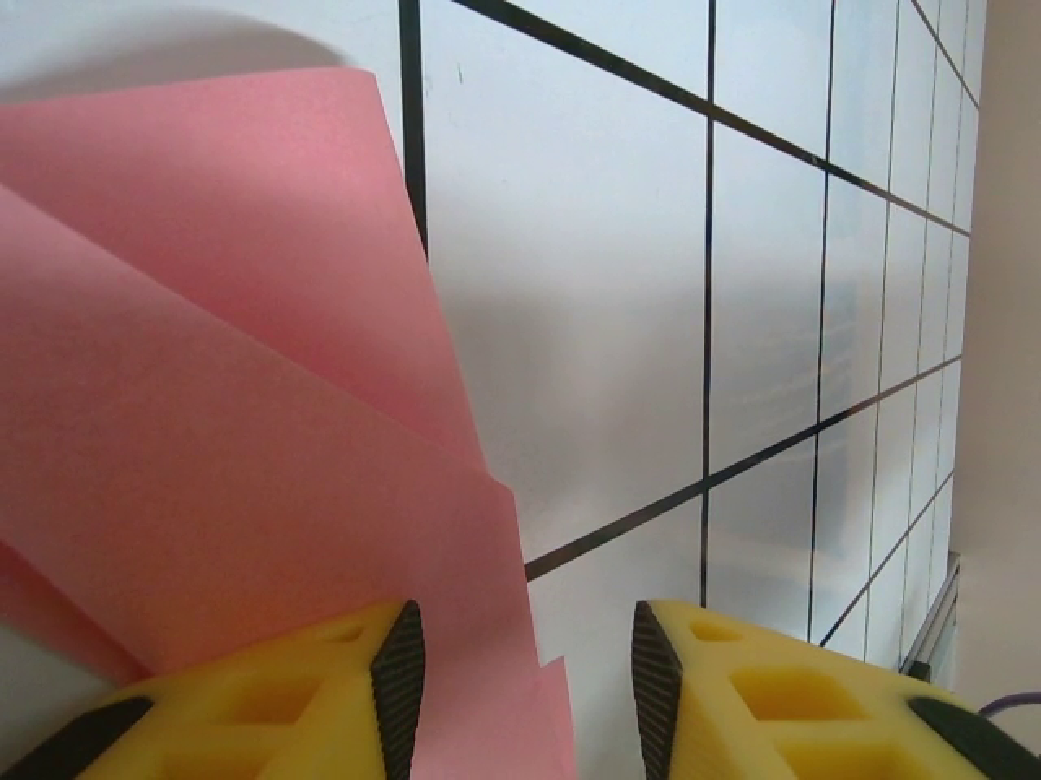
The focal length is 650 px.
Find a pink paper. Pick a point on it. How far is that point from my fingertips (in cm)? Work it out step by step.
Where the fingertips would meet: at (527, 627), depth ~ 9.4 cm
Pink paper: at (207, 496), depth ~ 7.4 cm
Forward = object depth - fingertip depth = 7.4 - 9.4 = -2.0 cm
Right of the fingertips ~ -3.7 cm
Down from the fingertips ~ -2.2 cm
Distance = sqrt(forward**2 + right**2 + down**2) = sqrt((-2.0)**2 + (-3.7)**2 + (-2.2)**2) = 4.7 cm
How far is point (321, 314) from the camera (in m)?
0.085
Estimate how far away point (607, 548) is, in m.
0.144
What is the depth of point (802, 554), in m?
0.252
